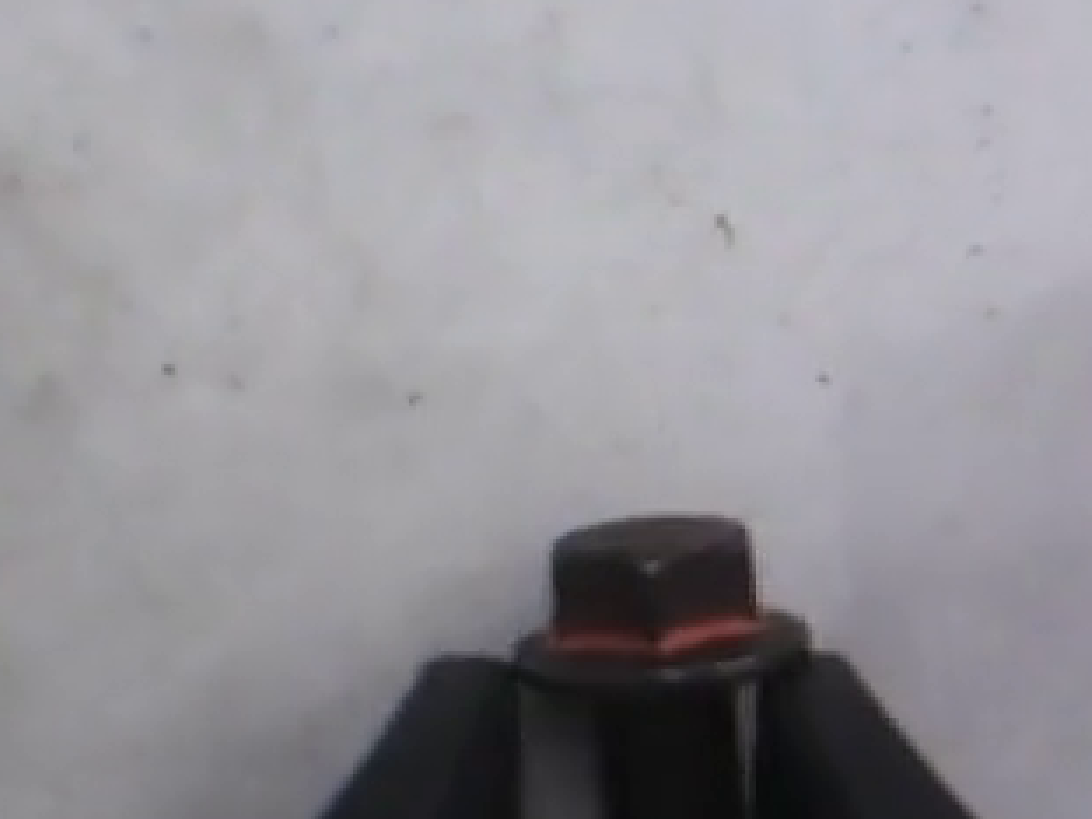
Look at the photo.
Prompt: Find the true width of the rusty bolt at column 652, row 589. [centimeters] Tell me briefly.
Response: roughly 1.3 centimetres

